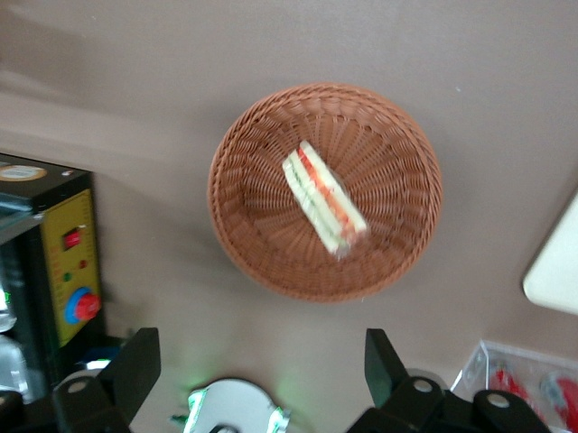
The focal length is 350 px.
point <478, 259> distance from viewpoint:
50.4 centimeters.
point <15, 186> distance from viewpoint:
43.3 centimeters.
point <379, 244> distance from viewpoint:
49.6 centimeters.
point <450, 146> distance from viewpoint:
44.5 centimeters.
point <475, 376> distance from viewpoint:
57.8 centimeters.
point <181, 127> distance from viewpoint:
47.8 centimeters.
